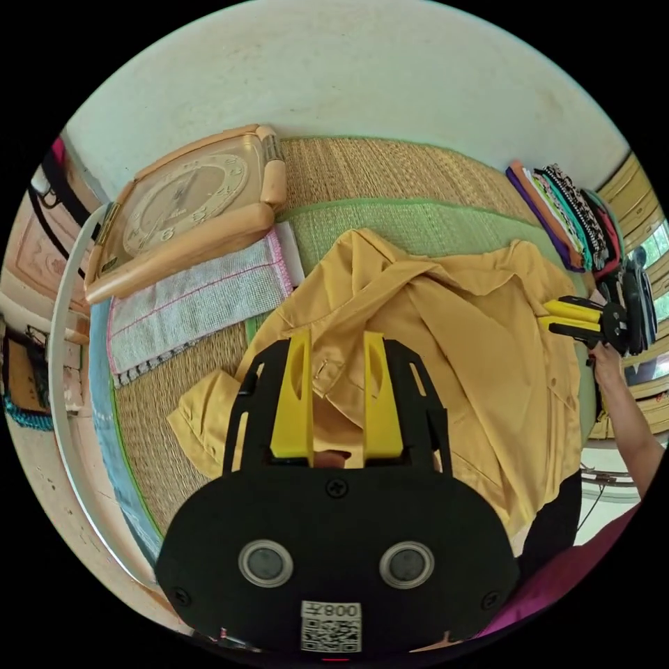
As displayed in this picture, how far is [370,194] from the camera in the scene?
0.317 meters

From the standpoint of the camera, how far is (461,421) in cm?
23.4

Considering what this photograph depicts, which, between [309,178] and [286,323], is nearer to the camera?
[286,323]

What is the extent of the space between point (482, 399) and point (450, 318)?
0.435ft

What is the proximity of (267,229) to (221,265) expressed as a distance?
0.291 ft

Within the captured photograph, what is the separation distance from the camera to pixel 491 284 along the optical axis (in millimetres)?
282

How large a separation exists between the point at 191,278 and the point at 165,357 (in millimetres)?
123

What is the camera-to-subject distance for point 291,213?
0.291 metres

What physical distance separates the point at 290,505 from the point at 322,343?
0.175 meters

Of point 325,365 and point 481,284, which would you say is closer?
point 325,365

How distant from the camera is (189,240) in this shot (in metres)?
0.182

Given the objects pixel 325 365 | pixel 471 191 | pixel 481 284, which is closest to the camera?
pixel 325 365

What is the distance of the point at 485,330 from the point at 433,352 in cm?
10.1

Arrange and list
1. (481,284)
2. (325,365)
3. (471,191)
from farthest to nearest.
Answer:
(471,191), (481,284), (325,365)

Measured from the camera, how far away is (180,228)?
22.2cm

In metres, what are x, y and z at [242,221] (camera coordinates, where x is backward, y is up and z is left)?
(-0.195, 0.142, 0.112)

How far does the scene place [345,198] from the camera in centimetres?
30.9

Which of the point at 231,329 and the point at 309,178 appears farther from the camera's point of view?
the point at 309,178

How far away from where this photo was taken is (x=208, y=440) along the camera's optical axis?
0.650 ft

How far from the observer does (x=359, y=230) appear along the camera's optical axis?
261mm

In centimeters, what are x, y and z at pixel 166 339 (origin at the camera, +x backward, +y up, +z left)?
(-21.4, 0.1, 23.8)

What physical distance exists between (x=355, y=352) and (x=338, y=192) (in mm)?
308

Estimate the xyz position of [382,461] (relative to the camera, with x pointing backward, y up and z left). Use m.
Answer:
(-0.062, -0.044, -0.017)
